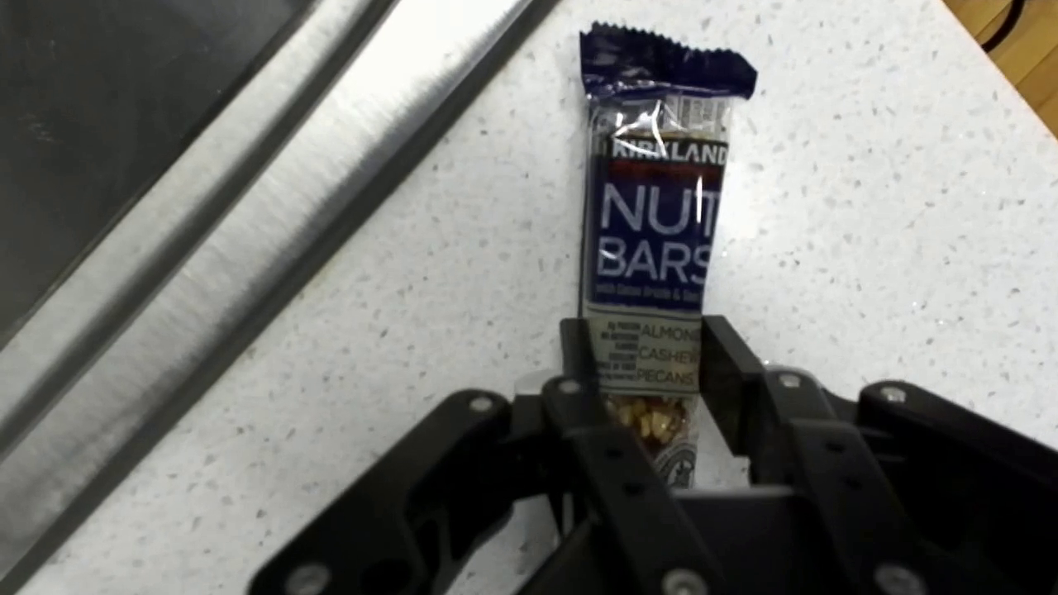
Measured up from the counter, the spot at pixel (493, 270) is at zero inches.
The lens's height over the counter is seven inches.
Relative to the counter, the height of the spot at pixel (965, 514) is three inches.
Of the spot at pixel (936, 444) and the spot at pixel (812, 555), the spot at pixel (936, 444) is lower.
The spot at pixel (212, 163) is zero inches above the counter.
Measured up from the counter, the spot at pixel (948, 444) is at three inches.
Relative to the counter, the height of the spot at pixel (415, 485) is three inches.
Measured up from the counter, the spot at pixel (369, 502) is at four inches.
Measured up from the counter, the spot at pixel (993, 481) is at four inches.
